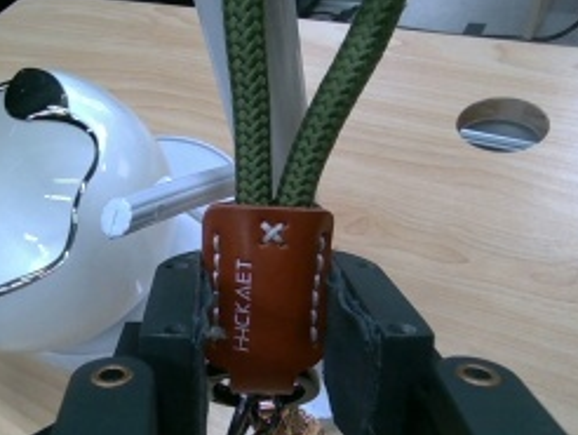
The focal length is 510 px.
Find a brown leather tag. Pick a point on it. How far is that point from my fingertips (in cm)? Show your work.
Where the fingertips would meet: pixel (262, 297), depth ≈ 11.2 cm
Brown leather tag: pixel (266, 243), depth ≈ 8.7 cm
Ahead = object depth - fingertip depth = 8.7 - 11.2 = -2.5 cm
Right of the fingertips ≈ -0.1 cm
Down from the fingertips ≈ -1.1 cm
Total distance = sqrt(ahead^2 + right^2 + down^2) = sqrt((-2.5)^2 + (-0.1)^2 + (-1.1)^2) = 2.7 cm
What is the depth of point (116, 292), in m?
0.220
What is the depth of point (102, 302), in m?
0.218
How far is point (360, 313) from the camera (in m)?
0.082
